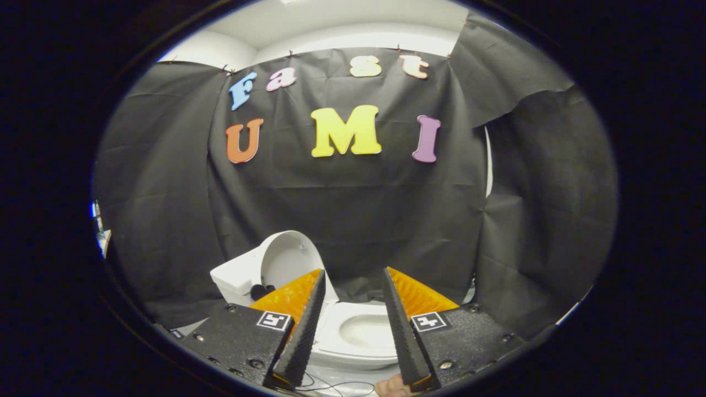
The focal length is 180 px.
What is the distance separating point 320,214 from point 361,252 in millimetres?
387

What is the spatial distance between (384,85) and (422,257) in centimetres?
127.9

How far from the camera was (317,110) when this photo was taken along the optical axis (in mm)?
876

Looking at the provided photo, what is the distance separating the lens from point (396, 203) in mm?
1026

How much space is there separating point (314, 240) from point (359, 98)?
40.73 inches

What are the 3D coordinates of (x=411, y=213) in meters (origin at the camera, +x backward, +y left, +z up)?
(-1.035, -0.323, -0.083)

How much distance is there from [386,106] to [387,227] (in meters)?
0.824

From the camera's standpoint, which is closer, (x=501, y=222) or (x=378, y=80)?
(x=501, y=222)

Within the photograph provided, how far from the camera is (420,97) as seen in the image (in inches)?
33.05

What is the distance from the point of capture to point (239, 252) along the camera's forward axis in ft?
3.276

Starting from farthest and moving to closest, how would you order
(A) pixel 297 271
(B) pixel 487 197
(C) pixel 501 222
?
1. (B) pixel 487 197
2. (C) pixel 501 222
3. (A) pixel 297 271

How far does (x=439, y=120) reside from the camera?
0.860 meters

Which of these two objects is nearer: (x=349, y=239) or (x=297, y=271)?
(x=297, y=271)

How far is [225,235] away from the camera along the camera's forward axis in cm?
95.4

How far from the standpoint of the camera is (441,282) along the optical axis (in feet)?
3.273

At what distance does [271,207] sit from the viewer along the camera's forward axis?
1.012 metres

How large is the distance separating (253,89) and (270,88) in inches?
6.20

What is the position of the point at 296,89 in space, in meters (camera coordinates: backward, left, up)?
(-0.847, 0.387, 0.808)

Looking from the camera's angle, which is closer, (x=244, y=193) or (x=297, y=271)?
(x=297, y=271)

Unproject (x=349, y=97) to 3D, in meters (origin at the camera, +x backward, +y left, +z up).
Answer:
(-0.861, 0.050, 0.684)

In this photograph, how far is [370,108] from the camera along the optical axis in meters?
0.866

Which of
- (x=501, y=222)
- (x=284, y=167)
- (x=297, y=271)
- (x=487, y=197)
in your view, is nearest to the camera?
(x=297, y=271)

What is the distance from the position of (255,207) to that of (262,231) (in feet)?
0.610
